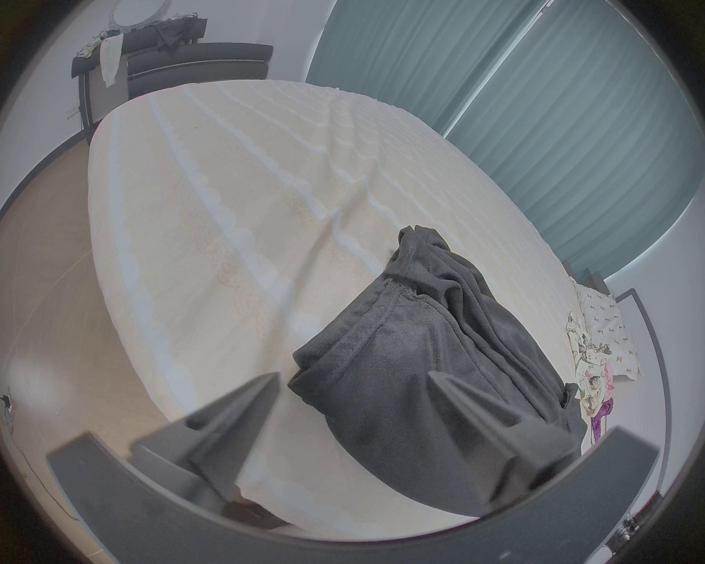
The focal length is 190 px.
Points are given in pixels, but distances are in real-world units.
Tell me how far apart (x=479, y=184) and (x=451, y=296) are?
68.5 centimetres

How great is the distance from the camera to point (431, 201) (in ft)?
0.915

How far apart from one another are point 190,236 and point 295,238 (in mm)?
77

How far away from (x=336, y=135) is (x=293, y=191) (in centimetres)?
19.3

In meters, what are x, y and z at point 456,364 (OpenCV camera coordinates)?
(0.085, 0.066, 0.135)

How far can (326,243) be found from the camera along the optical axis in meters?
0.150

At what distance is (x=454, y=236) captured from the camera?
0.824 feet

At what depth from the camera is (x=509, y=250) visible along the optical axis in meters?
0.351

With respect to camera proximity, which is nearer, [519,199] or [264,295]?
[264,295]

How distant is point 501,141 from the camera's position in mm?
918

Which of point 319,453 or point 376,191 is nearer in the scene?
point 319,453

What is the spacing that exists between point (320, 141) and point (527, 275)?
0.500 meters

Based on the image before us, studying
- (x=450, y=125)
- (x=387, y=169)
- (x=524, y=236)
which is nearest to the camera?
(x=387, y=169)

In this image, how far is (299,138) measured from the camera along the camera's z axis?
224mm

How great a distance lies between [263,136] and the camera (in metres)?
0.199

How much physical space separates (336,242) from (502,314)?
214 millimetres

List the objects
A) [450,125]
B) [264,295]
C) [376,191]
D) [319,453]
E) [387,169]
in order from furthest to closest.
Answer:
1. [450,125]
2. [387,169]
3. [376,191]
4. [264,295]
5. [319,453]

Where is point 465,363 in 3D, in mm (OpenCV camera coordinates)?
(94, 67, 137)

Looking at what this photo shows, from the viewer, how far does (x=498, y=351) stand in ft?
0.548

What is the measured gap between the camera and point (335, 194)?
18.8 centimetres

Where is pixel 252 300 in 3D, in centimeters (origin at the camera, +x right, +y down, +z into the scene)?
(-6.0, 1.1, 10.6)

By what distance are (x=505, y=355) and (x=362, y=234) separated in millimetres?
203

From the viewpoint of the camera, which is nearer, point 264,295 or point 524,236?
point 264,295
